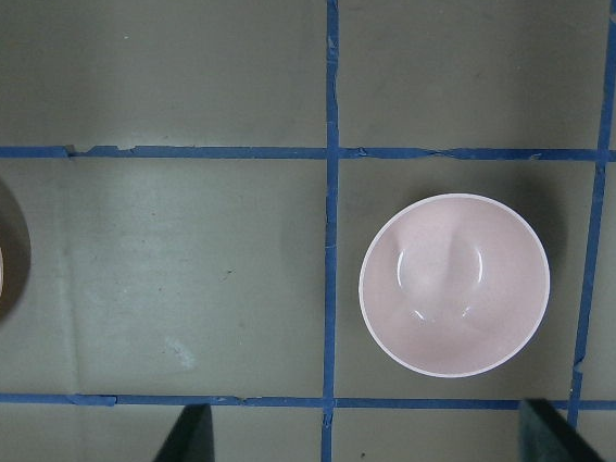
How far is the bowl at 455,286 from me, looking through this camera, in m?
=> 0.454 meters
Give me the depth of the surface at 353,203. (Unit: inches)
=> 17.7 inches
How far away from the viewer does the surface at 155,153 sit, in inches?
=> 17.7 inches
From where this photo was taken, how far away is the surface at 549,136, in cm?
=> 42.9 centimeters
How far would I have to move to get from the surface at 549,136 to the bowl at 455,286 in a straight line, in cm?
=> 15.5 centimeters
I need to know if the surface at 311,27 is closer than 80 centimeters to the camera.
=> Yep
